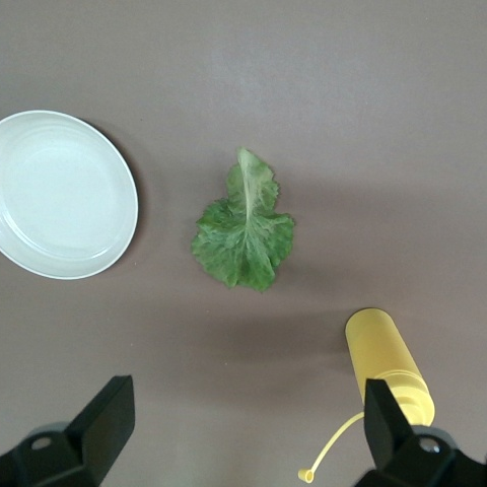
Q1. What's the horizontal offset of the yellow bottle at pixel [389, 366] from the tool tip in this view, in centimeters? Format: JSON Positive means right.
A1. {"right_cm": 11.8}

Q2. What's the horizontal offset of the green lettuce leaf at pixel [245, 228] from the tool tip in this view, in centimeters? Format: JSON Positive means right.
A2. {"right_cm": -2.7}

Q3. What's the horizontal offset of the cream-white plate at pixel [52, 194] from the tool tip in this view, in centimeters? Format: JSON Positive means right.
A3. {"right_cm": -26.1}

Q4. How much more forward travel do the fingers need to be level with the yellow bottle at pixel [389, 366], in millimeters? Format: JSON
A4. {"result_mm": 202}

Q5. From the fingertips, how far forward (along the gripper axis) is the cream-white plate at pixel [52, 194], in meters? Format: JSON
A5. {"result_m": 0.323}

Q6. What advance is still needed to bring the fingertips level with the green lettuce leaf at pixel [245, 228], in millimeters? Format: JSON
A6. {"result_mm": 311}

